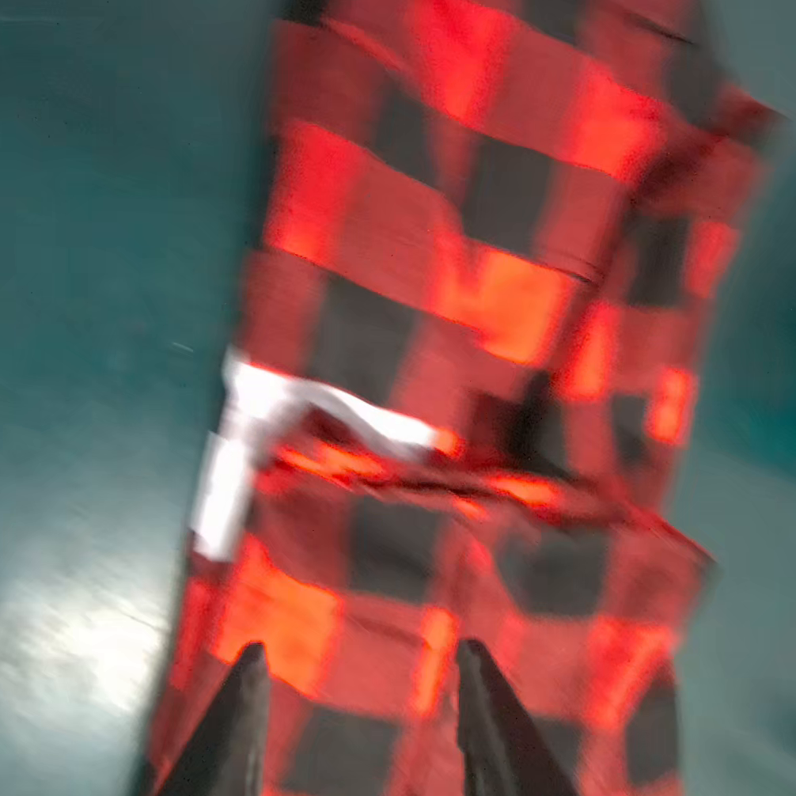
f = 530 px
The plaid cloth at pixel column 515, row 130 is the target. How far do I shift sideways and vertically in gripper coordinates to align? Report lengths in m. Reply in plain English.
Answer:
The in-plane displacement from the gripper axis to the plaid cloth at pixel column 515, row 130 amounts to 0.059 metres to the right and 0.077 metres up.
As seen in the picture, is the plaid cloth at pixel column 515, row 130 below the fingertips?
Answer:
No.
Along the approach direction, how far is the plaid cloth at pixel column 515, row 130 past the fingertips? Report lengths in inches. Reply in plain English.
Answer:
The forward offset of the plaid cloth at pixel column 515, row 130 from the gripper's fingertips along the approach axis is 6.1 inches.
